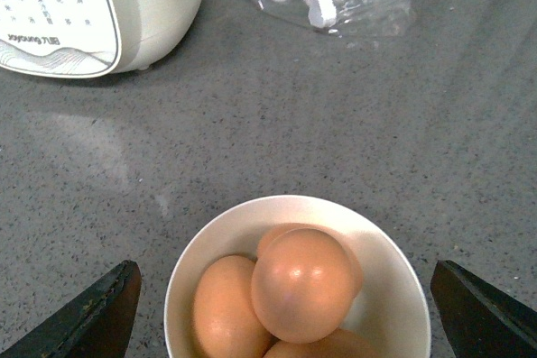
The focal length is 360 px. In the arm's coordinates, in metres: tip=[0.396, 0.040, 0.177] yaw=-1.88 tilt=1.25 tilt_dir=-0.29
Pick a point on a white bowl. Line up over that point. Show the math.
White bowl: pixel (406, 307)
Going straight down, the gripper lands at: (275, 339)
Error right in the picture: about 0.061 m
Error up in the picture: about 0.019 m
Picture right, in the arm's axes = (cos(yaw), sin(yaw)) = (cos(-1.88), sin(-1.88)) = (-0.304, -0.953)
Picture up, in the arm's axes = (-sin(yaw), cos(yaw)) = (0.953, -0.304)
Move = error right * picture right + error up * picture up = 0.061 * (-0.304, -0.953) + 0.019 * (0.953, -0.304) = (0.000, -0.064) m
New position = tip + move = (0.396, 0.040) + (0.000, -0.064) = (0.396, -0.024) m
Length of the move = sqrt(0.000^2 + (-0.064)^2) = 0.064 m
Lined up already (within 0.02 m)? 0.064 >= 0.02, so no
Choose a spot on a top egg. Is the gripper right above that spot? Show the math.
Top egg: pixel (305, 285)
Going straight down, the gripper lands at: (275, 339)
Error right in the picture: about 0.011 m
Error up in the picture: about 0.012 m
Picture right, in the arm's axes = (cos(yaw), sin(yaw)) = (cos(-1.88), sin(-1.88)) = (-0.304, -0.953)
Picture up, in the arm's axes = (-sin(yaw), cos(yaw)) = (0.953, -0.304)
Move = error right * picture right + error up * picture up = 0.011 * (-0.304, -0.953) + 0.012 * (0.953, -0.304) = (0.008, -0.014) m
New position = tip + move = (0.396, 0.040) + (0.008, -0.014) = (0.404, 0.026) m
Length of the move = sqrt(0.008^2 + (-0.014)^2) = 0.016 m
Lined up (within 0.02 m)? 0.016 < 0.02, so yes
